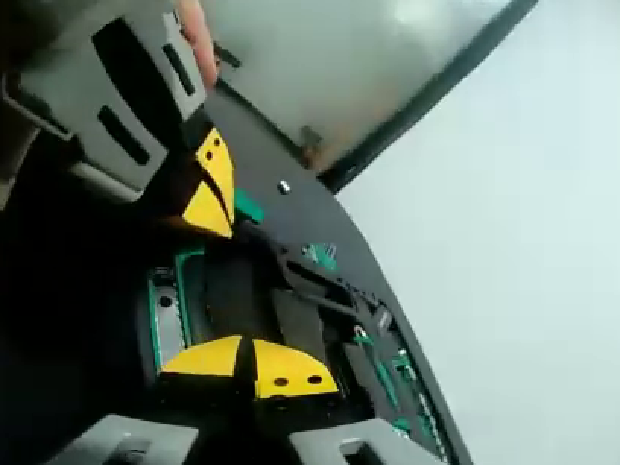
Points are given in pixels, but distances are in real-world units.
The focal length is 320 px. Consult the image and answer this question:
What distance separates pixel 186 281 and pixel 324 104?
0.731 m

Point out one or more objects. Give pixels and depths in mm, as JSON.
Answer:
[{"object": "toolbox", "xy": [222, 304], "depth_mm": 157}]

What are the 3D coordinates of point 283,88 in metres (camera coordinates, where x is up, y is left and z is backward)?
(0.340, 0.055, -0.713)

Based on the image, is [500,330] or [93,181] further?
[500,330]

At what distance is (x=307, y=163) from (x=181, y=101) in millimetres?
798

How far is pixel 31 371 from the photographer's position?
2.97 inches

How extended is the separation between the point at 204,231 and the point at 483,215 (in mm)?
669

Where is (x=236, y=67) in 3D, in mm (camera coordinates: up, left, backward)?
(367, 155, -638)

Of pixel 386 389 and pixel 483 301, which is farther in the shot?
pixel 483 301

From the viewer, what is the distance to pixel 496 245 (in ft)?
1.998

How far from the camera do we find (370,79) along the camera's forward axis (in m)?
0.764

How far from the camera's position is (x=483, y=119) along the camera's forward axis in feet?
2.358

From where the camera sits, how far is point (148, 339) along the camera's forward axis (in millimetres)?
114

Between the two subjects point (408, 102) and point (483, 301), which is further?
point (408, 102)

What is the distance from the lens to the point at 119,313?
4.55 inches

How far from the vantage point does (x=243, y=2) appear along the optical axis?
534mm

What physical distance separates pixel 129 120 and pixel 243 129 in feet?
1.561

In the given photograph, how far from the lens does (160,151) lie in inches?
4.33
